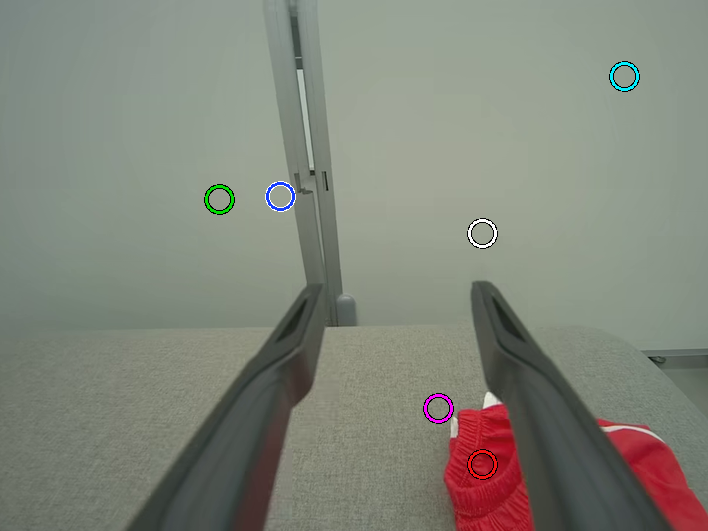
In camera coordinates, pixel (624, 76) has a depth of 510 mm.
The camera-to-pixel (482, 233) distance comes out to 654 mm.
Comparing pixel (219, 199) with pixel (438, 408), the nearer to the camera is pixel (438, 408).
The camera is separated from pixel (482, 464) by 244 mm.
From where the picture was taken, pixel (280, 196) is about 640 mm away.
